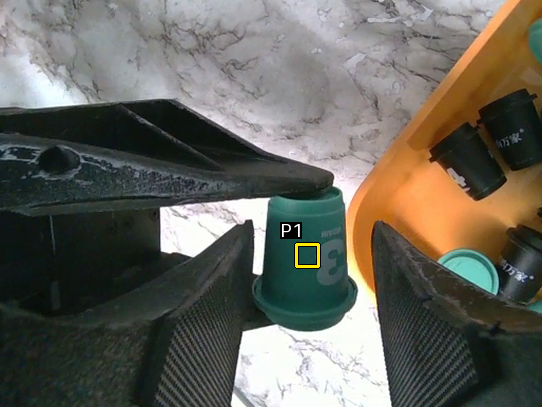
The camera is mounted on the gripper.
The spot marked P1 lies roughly 2.0 cm from the fingertips.
